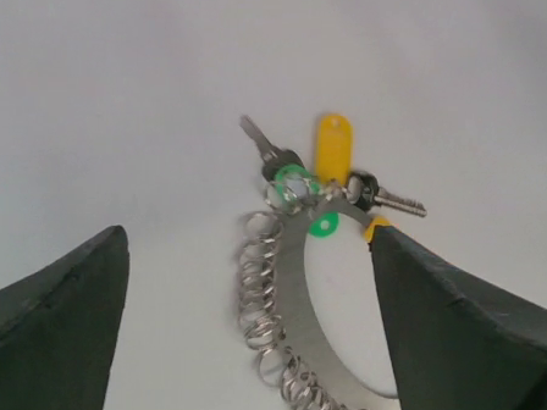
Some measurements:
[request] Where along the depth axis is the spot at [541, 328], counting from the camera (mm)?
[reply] It's about 80 millimetres away.
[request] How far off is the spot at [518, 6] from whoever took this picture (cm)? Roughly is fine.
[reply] Maybe 37 centimetres.
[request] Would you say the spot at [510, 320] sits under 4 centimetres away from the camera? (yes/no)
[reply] No
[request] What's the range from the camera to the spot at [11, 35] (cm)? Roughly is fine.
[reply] The spot at [11, 35] sits about 33 centimetres away.
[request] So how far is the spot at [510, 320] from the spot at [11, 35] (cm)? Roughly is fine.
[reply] Roughly 35 centimetres in a straight line.
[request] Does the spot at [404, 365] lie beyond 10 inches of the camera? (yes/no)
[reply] No
